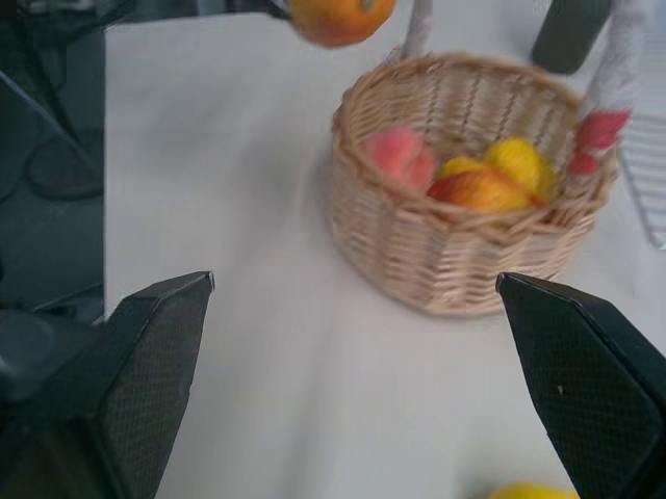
Q: Find the depth of the spot at <280, 232>. I need it in millimeters. Use a full sentence.
A: The depth at the spot at <280, 232> is 346 mm.
Q: Is it the spot at <631, 80> or the spot at <282, 199> that's closer to the camera? Use a full sentence.
A: Of the spot at <631, 80> and the spot at <282, 199>, the lower depth value goes to the spot at <631, 80>.
Q: depth check: the spot at <174, 360> beyond the spot at <357, 284>?
A: no
Q: Measure how far the spot at <554, 239> and the spot at <357, 284> are from each other. I need it in millimeters. Use a full sentence.
A: Measured point to point, the spot at <554, 239> and the spot at <357, 284> are 138 mm apart.
Q: How far is the spot at <554, 239> from me, looking through this camera? I need it in millimeters. Use a full sentence.
A: In camera coordinates, the spot at <554, 239> has a depth of 225 mm.
Q: Judging from the image, how far is the spot at <280, 232> from the spot at <174, 360>? I need it in millimeters. Use a full sentence.
A: The spot at <280, 232> and the spot at <174, 360> sit about 271 mm from each other.
Q: Along the viewing direction, how far away is the spot at <559, 193>? I need it in millimeters. Use a full sentence.
A: By my estimate, the spot at <559, 193> is 217 mm from the camera.
